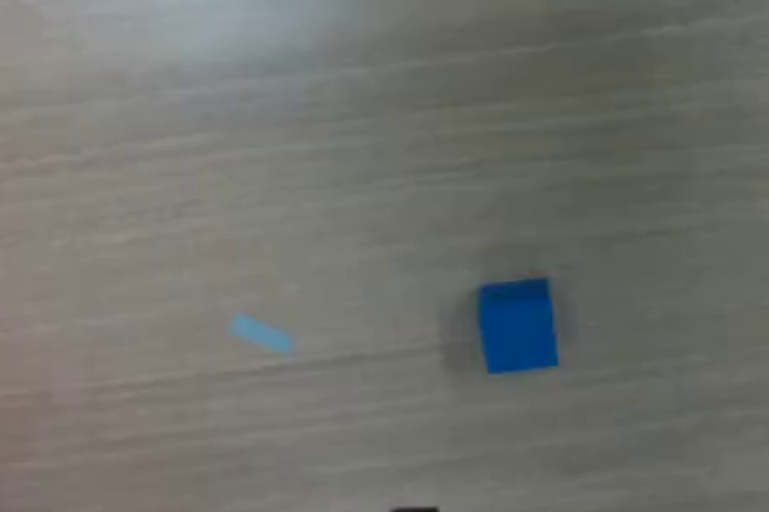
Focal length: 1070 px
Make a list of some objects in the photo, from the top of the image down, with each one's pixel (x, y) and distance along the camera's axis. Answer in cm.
- blue cube: [516, 319], 36.9 cm
- light blue tape strip: [245, 328], 39.3 cm

